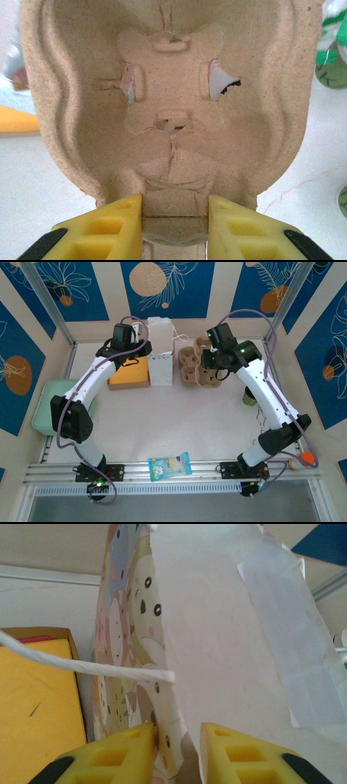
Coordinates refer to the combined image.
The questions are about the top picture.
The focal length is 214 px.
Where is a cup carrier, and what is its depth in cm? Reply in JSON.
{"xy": [173, 92], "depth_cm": 11.5}
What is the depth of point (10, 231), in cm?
42.5
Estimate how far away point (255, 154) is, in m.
0.093
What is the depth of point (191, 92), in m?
0.115
